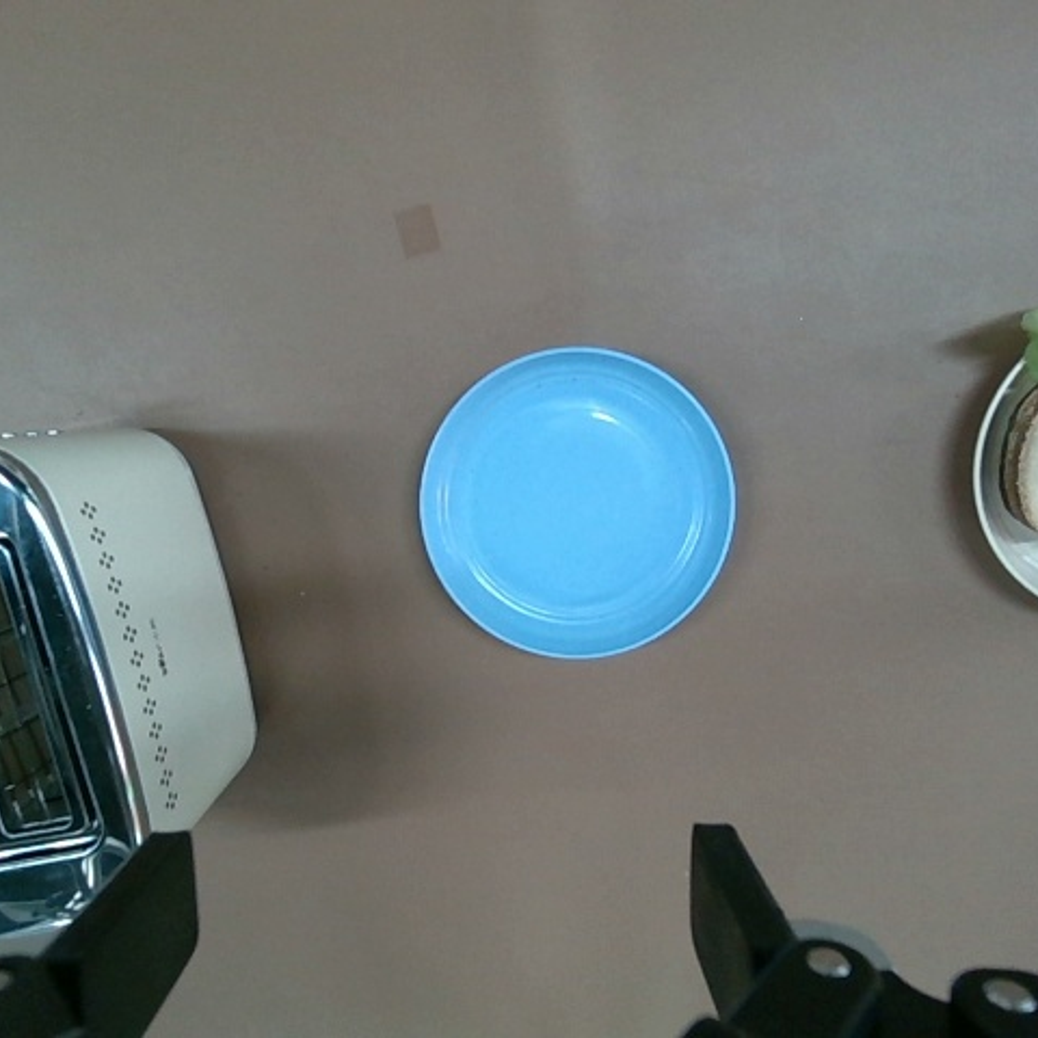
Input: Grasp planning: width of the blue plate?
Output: Around 199 mm
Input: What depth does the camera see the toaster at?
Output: Around 425 mm
